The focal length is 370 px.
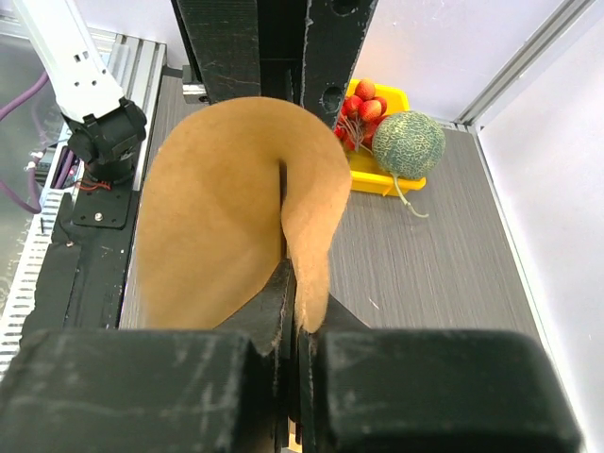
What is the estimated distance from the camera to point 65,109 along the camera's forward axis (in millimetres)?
429

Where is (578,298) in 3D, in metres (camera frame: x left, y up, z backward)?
(-0.480, -0.126, -0.637)

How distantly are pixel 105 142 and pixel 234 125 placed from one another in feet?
1.389

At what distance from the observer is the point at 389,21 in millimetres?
705

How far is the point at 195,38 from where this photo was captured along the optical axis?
0.366 feet

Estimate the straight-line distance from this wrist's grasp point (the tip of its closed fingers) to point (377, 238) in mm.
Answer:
529

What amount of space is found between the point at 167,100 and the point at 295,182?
2.119 feet

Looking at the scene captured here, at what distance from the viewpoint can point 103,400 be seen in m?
0.031

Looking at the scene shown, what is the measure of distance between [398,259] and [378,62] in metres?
0.428

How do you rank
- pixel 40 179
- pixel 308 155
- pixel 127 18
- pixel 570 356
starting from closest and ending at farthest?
pixel 308 155
pixel 40 179
pixel 570 356
pixel 127 18

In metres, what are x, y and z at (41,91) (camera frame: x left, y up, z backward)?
(0.429, 0.221, -0.597)

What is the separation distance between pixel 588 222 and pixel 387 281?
366mm

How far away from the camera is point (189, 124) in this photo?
0.101m

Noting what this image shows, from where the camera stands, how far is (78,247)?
503 millimetres

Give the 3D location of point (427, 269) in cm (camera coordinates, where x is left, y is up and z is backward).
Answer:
(-22.2, -7.8, -66.2)

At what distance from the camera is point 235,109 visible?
0.329 feet

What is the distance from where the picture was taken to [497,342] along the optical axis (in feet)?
0.112

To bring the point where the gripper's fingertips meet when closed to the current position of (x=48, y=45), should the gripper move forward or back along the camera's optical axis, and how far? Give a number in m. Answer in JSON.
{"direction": "forward", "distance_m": 0.223}

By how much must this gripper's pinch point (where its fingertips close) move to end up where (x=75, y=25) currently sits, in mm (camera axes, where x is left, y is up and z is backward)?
(233, 226, -230)

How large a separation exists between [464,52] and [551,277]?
19.20 inches

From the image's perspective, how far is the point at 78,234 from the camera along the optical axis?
0.512 meters

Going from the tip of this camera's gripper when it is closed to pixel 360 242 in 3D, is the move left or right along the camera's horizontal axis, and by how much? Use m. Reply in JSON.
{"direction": "right", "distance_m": 0.103}

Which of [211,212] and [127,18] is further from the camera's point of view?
[127,18]

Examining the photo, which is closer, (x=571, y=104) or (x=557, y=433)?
(x=557, y=433)

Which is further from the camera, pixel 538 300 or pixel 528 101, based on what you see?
pixel 528 101

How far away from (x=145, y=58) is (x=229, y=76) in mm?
691

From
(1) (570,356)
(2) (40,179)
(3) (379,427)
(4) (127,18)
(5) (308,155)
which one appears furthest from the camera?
(4) (127,18)
